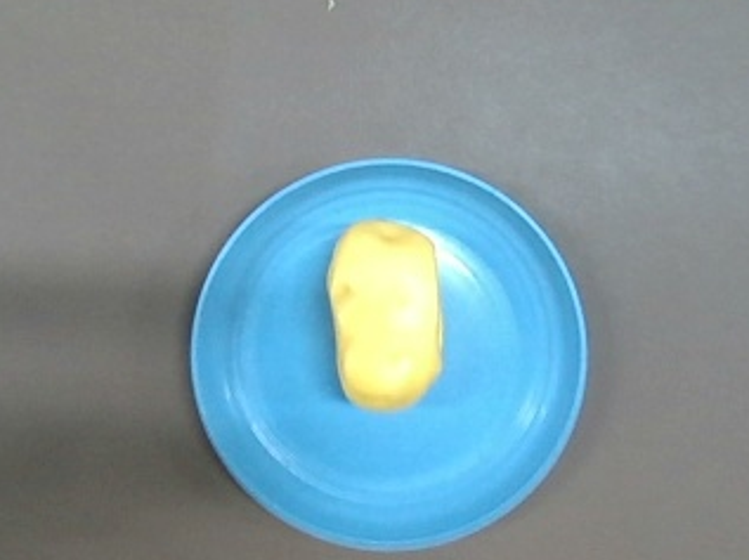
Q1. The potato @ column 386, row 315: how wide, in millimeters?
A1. 51

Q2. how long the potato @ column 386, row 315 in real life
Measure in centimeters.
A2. 9.1

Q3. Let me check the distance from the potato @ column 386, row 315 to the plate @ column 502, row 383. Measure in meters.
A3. 0.082

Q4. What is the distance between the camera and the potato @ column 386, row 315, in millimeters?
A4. 423

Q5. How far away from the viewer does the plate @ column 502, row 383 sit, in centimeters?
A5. 46.7

